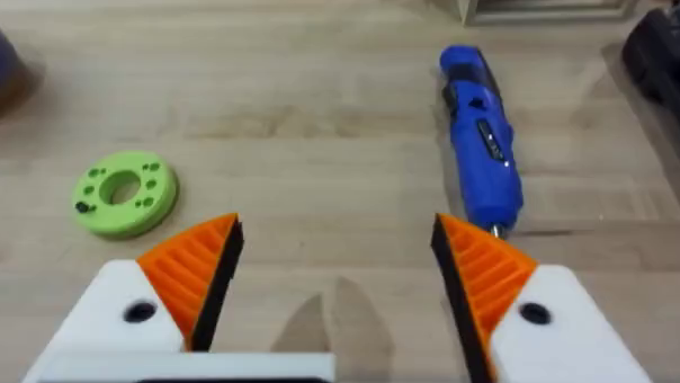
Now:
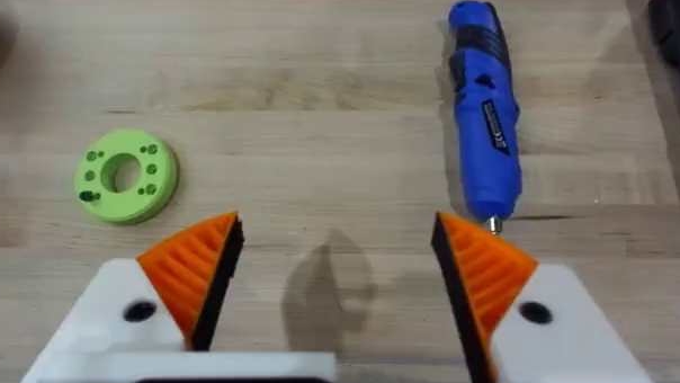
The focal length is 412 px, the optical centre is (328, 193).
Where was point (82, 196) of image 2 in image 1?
[78, 207]
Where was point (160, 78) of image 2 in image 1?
[171, 112]
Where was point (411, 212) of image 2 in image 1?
[412, 228]
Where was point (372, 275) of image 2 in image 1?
[372, 290]
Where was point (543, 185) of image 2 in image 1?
[544, 203]
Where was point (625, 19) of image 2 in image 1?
[602, 65]
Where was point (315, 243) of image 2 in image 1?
[313, 259]
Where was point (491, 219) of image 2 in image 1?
[494, 227]
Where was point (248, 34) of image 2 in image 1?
[256, 77]
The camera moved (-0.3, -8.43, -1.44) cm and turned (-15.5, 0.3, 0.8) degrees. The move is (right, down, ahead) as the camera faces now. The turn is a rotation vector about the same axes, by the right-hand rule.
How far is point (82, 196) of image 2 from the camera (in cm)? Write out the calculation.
Same point in image 1: (78, 207)
Lens distortion: small
With the camera's turn undone = (78, 207) rotated by (15.5, -0.3, -0.8) degrees = (68, 97)
Parallax in y = 97 - 196 = -99 px
Pixels from centre = 97 - 193 = -96 px
Depth = (focal length * move down - pixels from centre * move ahead) / parallax = (412 * (-8.43) - (-96) * (-1.44)) / (-99) = (-3473.16 - 138.24) / (-99) = -3611.4 / (-99) = 36.5 cm
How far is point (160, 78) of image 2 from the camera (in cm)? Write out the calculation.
Same point in image 1: (171, 112)
Lens distortion: small
With the camera's turn undone = (171, 112) rotated by (15.5, -0.3, -0.8) degrees = (151, -11)
Parallax in y = -11 - 78 = -89 px
Pixels from centre = -11 - 193 = -204 px
Depth = (focal length * move down - pixels from centre * move ahead) / parallax = (412 * (-8.43) - (-204) * (-1.44)) / (-89) = (-3473.16 - 293.76) / (-89) = -3766.92 / (-89) = 42.3 cm
